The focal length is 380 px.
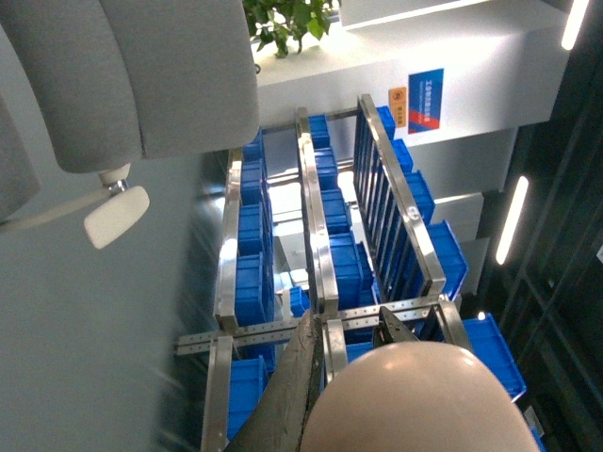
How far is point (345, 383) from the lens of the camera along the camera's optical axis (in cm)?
7.2

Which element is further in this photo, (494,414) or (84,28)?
(84,28)

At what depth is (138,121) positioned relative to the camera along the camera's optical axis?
0.734 meters

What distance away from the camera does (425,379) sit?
0.223ft

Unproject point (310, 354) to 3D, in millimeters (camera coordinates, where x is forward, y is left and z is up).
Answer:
(79, 0, -25)

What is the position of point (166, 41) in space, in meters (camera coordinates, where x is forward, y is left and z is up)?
(0.697, 0.269, 0.363)

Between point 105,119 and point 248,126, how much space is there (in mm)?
267

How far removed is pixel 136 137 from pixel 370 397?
2.613ft

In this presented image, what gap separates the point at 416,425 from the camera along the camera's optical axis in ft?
0.206

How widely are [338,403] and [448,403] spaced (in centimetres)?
1.9

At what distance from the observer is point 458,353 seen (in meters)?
0.072

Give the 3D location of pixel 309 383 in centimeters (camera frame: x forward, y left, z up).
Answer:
(7.2, 0.0, -2.8)

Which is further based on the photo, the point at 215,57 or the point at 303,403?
the point at 215,57

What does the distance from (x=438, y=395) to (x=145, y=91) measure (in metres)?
0.794

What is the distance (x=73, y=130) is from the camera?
0.705 meters

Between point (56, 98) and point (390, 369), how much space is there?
2.662 ft

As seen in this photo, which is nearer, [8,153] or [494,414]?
[494,414]

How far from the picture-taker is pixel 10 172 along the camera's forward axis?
2.081 ft

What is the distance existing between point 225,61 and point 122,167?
0.287 meters

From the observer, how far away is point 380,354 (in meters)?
0.074

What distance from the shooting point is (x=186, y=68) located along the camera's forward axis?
721mm
